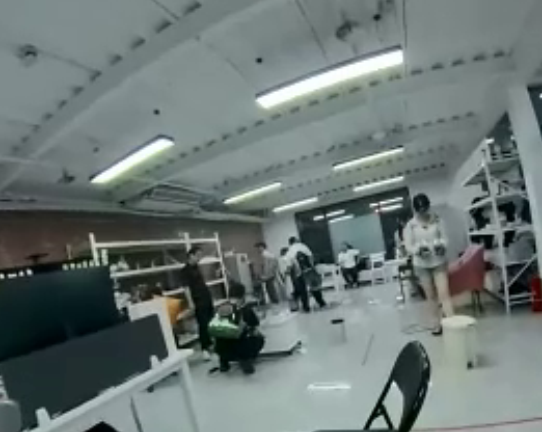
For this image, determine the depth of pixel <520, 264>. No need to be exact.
3.36 m from the camera.
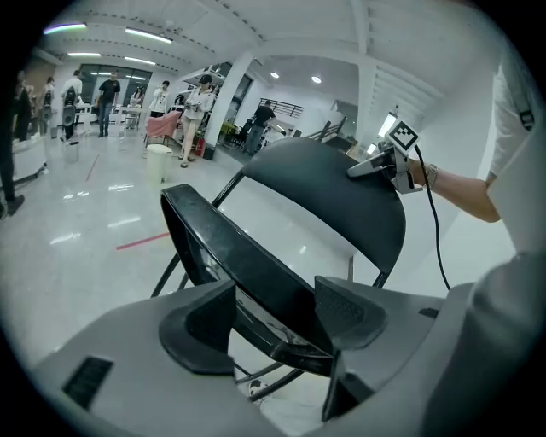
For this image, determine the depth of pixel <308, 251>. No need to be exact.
1.44 m from the camera.
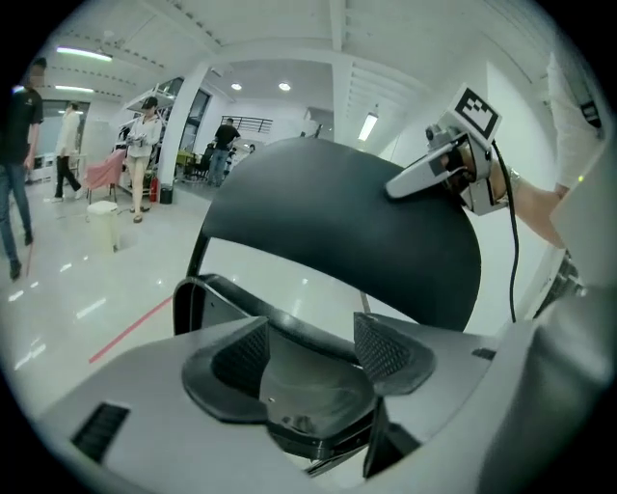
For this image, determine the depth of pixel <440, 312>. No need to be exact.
0.17 m from the camera.
